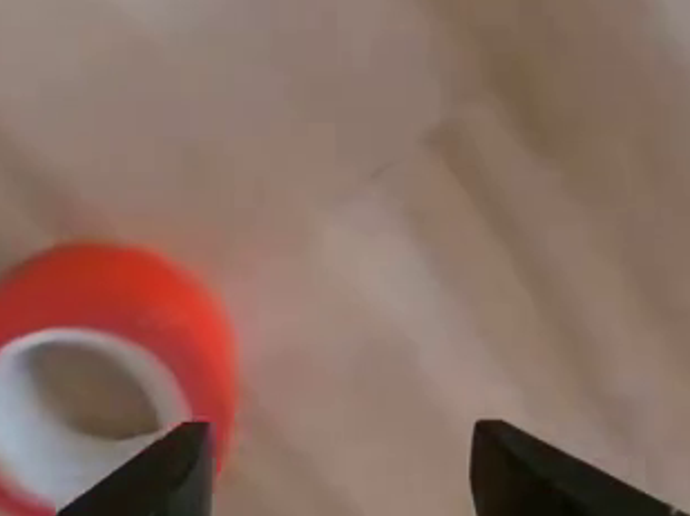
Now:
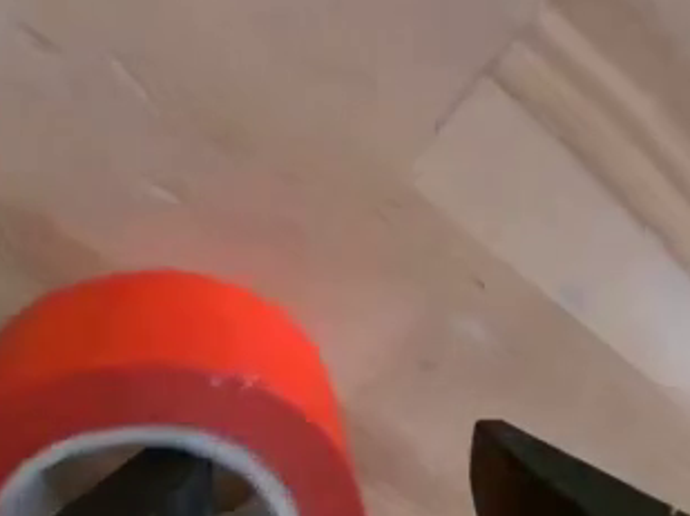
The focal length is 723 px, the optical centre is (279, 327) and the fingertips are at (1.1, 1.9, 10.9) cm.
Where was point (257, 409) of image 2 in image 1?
[179, 343]
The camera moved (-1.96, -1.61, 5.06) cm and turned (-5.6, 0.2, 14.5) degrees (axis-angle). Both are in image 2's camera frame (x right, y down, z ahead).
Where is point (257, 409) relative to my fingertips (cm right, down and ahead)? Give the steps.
In image 1: (179, 343)
Lens distortion: small
Corrected for the turn = (179, 343) rotated by (5.6, -0.2, -14.5) degrees = (175, 298)
Shift in y = 298 - 409 = -111 px
Pixels from centre = 298 - 327 = -29 px
Depth = (focal length * move down - pixels from centre * move ahead) / shift = (723 * (-1.61) - (-29) * 5.06) / (-111) = (-1164.03 - (-146.74)) / (-111) = -1017.29 / (-111) = 9.2 cm
Right of the camera = (x - centre x) * depth / focal length = (257 - 279) * 9.2 / 723 = -0.3 cm
Down from the camera = (y - centre y) * depth / focal length = (409 - 327) * 9.2 / 723 = 1.0 cm
Offset = (right, down, depth) - fingertips = (-0.3, 1.0, 9.2) - (1.1, 1.9, 10.9) = (-1.4, -0.9, -1.7) cm
If I closed now, would that point be between the fingertips? maybe
